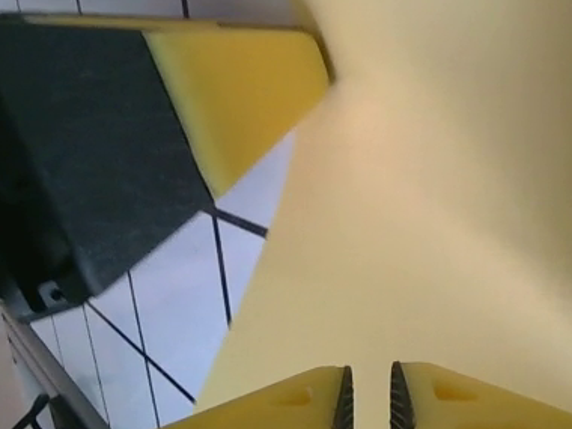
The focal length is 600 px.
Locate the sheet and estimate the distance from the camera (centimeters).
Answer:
[450, 33], 10.7 centimeters

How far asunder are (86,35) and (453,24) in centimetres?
6.8

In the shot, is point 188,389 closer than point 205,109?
No

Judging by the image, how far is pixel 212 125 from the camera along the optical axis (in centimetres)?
11.9

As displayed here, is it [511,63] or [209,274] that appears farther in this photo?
[209,274]

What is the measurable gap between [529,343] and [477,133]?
42 millimetres

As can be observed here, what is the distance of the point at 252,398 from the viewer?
0.263ft

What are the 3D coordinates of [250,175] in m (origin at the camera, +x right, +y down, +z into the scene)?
(-0.010, -0.012, 0.183)

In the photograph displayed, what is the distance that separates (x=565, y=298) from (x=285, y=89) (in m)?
0.071

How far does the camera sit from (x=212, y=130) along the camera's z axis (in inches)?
4.68

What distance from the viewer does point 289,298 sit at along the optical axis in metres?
0.184

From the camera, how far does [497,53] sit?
0.328ft

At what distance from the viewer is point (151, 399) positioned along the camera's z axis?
0.337m

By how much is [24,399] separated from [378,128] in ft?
2.463

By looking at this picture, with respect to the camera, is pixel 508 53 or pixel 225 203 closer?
pixel 508 53

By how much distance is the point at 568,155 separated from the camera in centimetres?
9.4

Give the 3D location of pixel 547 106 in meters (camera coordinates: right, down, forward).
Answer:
(0.044, -0.018, 0.095)

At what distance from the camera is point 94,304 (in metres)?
0.383
